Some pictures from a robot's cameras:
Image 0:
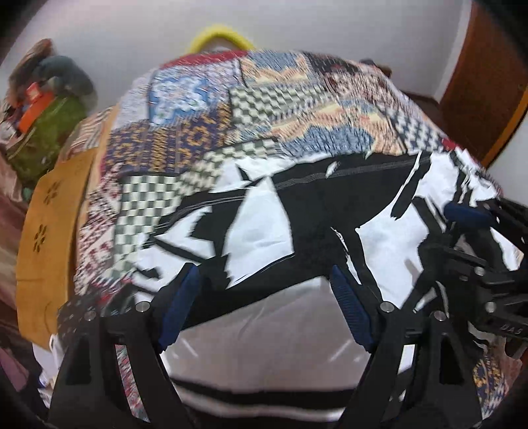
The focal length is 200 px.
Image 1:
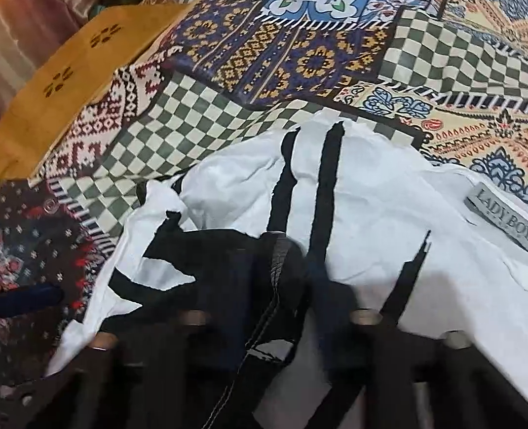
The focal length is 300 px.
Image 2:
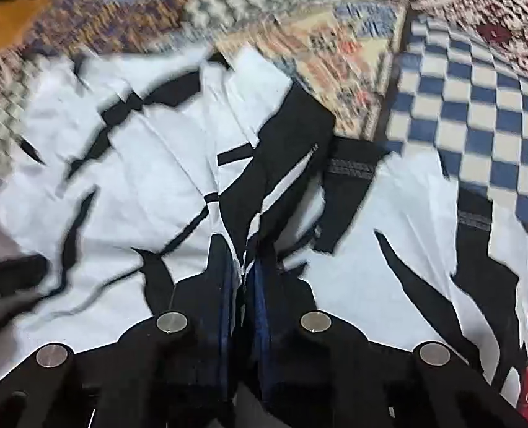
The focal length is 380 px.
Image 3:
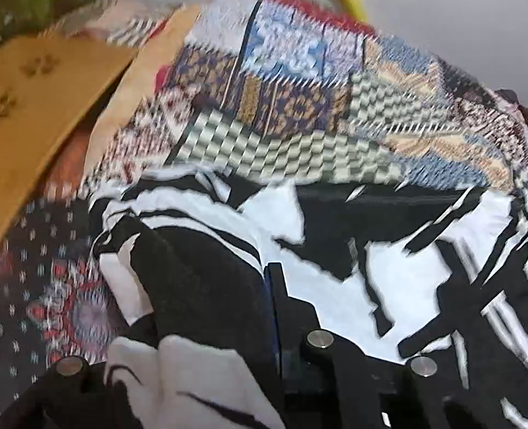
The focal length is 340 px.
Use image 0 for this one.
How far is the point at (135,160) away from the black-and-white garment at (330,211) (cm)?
Going straight from the point at (135,160) to the black-and-white garment at (330,211) covers 31.8 cm.
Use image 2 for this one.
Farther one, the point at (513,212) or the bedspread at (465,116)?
When the point at (513,212) and the bedspread at (465,116) are compared by camera distance, the farther is the bedspread at (465,116).
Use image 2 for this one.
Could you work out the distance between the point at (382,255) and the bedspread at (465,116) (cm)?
The direct distance between the point at (382,255) and the bedspread at (465,116) works out to 9.8 cm.
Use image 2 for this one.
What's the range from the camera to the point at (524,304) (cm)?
The depth of the point at (524,304) is 11.4 cm.
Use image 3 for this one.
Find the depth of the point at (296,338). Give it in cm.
The picture puts the point at (296,338) at a depth of 8.1 cm.
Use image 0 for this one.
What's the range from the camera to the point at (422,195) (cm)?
Seen from the camera, the point at (422,195) lies at a depth of 15.5 cm.
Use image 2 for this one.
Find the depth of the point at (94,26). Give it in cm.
The distance between the lens and the point at (94,26) is 40.9 cm.
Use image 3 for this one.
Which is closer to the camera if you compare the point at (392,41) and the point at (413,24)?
Comparing the point at (392,41) and the point at (413,24), the smaller distance from the camera belongs to the point at (392,41).
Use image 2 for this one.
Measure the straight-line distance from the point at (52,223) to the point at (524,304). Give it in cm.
From the point at (52,223) to the point at (524,304) it is 19.7 cm.
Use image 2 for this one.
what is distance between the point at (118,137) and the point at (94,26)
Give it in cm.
The distance from the point at (118,137) to the point at (94,26) is 36.8 cm.
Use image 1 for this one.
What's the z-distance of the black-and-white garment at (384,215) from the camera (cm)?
The black-and-white garment at (384,215) is at a depth of 12.0 cm.
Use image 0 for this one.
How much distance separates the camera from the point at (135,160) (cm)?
The depth of the point at (135,160) is 28.9 cm.
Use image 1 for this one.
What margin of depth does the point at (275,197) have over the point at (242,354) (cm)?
Behind the point at (242,354), at a greater camera distance, sits the point at (275,197), by 6.3 cm.
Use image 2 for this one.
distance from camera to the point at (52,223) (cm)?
The camera sees the point at (52,223) at a depth of 15.6 cm.
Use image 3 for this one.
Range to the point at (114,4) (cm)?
The depth of the point at (114,4) is 71.3 cm.
